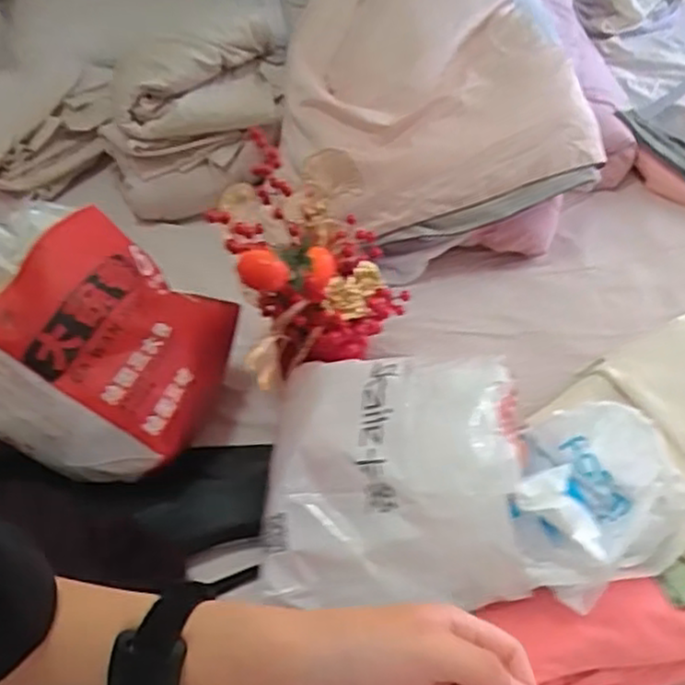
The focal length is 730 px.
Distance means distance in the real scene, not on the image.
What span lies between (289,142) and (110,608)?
3.260 feet

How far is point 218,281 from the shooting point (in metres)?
1.340

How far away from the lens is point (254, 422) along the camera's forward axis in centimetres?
99.9

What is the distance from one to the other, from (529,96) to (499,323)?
35.4 cm

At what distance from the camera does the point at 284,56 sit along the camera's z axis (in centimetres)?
161.4

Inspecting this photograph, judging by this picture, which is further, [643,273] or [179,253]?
[179,253]

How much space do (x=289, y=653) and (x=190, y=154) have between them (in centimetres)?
109.5

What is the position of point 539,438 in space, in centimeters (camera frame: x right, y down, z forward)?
(21.8, 10.6, 80.4)

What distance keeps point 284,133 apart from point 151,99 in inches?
9.39

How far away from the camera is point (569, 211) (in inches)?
50.56

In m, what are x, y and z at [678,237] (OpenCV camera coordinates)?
(0.557, -0.175, 1.211)

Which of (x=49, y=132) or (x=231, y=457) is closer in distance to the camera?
(x=231, y=457)

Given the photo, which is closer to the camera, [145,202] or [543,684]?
[543,684]

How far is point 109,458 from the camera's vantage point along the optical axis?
823 millimetres

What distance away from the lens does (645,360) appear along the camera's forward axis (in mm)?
849

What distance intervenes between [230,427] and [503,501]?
44.7 cm

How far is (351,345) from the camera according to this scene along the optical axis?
2.913ft

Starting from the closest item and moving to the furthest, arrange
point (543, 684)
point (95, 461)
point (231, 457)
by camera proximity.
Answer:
1. point (543, 684)
2. point (95, 461)
3. point (231, 457)

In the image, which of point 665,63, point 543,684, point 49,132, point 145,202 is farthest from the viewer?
point 665,63

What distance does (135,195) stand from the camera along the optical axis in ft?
4.295

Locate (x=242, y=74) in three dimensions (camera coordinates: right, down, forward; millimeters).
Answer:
(-180, -484, 1313)

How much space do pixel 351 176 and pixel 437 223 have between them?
0.172 m

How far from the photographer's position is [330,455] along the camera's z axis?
0.748 meters
